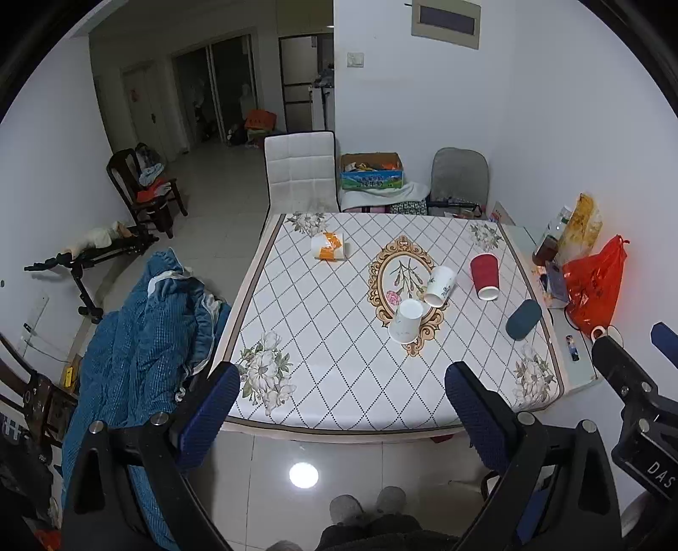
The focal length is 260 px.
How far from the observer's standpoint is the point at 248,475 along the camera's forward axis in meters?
0.923

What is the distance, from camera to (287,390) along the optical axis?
514 millimetres

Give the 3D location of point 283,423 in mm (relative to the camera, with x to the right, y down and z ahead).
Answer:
(-118, 276, 472)

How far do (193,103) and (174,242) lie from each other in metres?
3.761

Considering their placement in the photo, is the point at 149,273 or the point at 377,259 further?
the point at 149,273

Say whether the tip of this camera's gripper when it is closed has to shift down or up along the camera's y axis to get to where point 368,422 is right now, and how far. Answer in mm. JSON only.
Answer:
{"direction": "down", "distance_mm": 235}

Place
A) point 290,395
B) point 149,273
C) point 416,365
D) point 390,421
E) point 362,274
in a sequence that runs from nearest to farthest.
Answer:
point 390,421 → point 290,395 → point 416,365 → point 362,274 → point 149,273

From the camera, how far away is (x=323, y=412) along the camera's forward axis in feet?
1.584

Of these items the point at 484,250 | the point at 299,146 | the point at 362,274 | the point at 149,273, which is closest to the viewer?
the point at 362,274

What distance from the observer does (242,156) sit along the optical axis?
3370mm

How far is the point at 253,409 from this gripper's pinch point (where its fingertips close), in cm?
45.2

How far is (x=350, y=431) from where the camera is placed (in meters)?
0.473

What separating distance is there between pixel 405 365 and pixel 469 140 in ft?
4.875

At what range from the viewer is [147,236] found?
1.986 metres

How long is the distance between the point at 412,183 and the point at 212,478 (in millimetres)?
1948

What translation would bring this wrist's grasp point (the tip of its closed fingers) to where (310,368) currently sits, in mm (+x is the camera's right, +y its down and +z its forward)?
(-66, 141, 418)

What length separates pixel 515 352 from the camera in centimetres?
54.9

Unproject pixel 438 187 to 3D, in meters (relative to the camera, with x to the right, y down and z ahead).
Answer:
(0.619, -0.645, 1.487)

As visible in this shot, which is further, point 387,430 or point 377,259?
point 377,259

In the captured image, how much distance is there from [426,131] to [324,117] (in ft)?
5.141

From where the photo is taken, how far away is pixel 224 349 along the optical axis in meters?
0.574

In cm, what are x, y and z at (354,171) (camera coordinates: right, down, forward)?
(7.5, -64.3, 132.7)

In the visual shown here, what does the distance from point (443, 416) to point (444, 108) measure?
5.103ft

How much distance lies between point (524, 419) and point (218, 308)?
4.095ft

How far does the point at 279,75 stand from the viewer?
9.606 feet

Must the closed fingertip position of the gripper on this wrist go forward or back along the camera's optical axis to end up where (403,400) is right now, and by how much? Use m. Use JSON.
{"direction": "forward", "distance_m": 0.364}
